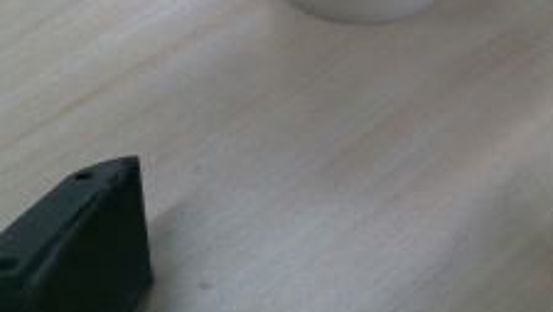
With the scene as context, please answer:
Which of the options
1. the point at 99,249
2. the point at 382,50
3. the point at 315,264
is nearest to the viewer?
the point at 99,249

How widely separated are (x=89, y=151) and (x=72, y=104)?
0.55 inches

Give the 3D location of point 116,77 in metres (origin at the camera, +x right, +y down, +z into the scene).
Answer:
(-0.038, -0.019, 0.127)

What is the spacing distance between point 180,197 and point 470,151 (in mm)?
62

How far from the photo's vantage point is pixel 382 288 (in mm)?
98

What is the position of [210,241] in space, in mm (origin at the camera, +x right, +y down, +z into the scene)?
(-13, 17, 105)

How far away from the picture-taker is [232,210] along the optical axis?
4.26 inches

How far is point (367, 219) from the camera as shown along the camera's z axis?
4.14 inches

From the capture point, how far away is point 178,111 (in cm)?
12.1

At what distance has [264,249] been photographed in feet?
0.340

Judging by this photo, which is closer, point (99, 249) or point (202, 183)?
point (99, 249)

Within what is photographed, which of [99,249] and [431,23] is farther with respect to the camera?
[431,23]

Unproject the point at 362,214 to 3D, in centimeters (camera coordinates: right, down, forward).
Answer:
(1.7, 1.2, 10.6)

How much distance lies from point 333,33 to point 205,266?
0.064 meters

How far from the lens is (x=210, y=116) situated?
0.120 meters

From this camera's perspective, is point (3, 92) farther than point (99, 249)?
Yes

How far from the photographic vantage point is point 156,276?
10.3cm

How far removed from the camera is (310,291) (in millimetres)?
99

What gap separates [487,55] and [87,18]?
0.100m

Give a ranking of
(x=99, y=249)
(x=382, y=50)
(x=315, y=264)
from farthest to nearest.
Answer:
(x=382, y=50) > (x=315, y=264) > (x=99, y=249)

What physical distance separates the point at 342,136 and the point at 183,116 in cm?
3.6

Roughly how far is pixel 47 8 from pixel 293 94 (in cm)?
7.0

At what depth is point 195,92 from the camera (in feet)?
0.405
